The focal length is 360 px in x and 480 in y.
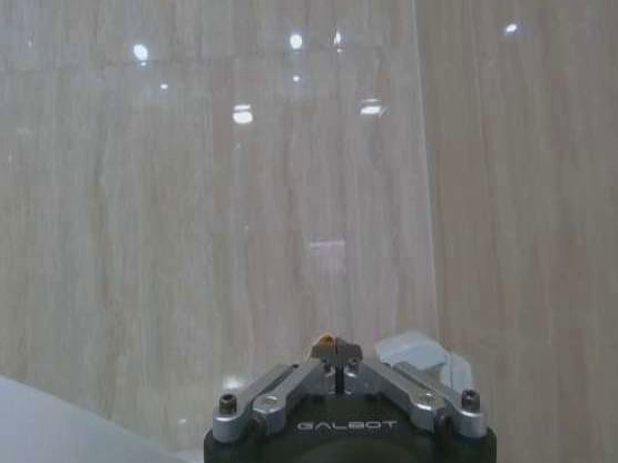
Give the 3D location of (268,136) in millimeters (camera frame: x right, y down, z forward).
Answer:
(-82, -145, 744)

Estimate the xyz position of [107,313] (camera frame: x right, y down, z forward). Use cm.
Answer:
(-39.8, 12.2, 71.9)

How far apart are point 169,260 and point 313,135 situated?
346mm

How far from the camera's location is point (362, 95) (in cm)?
74.7

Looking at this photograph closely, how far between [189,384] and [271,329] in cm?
17.8

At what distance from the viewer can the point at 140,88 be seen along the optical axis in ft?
2.47

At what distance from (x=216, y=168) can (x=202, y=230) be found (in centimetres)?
9.9

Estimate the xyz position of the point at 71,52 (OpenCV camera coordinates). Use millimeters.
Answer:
(-483, -273, 756)

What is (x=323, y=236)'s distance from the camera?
733mm

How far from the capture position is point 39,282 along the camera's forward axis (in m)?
0.72

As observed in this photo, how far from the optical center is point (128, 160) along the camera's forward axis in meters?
0.74

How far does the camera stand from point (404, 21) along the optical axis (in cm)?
75.6

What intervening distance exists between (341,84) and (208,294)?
419 mm

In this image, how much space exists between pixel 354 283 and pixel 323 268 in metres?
0.07

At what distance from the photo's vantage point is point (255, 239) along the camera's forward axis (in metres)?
0.73

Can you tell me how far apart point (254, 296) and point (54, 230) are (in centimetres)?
40.8

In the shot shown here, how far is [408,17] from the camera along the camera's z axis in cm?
75.7

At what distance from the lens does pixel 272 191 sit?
2.423 ft
